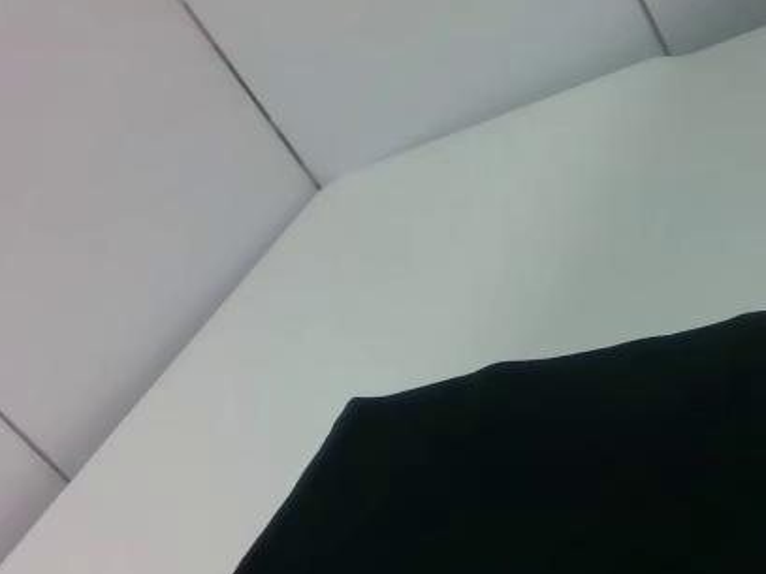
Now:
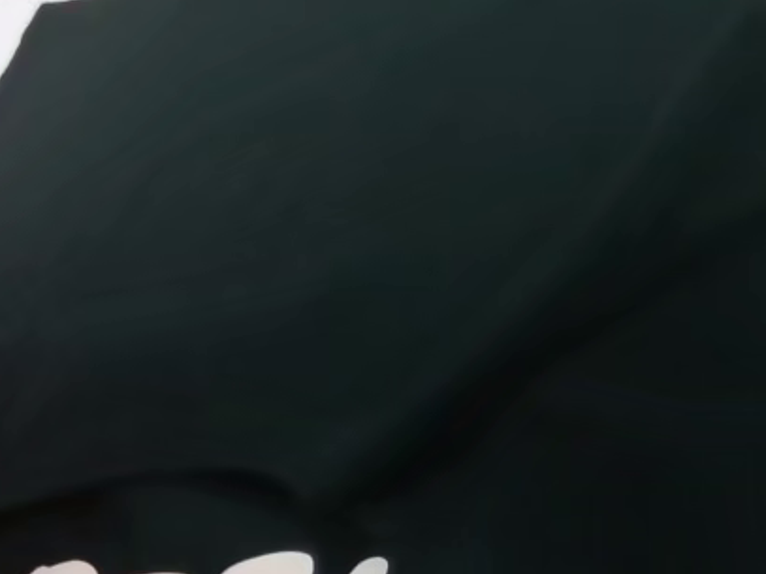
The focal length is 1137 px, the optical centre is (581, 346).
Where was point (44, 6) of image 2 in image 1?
[354, 399]
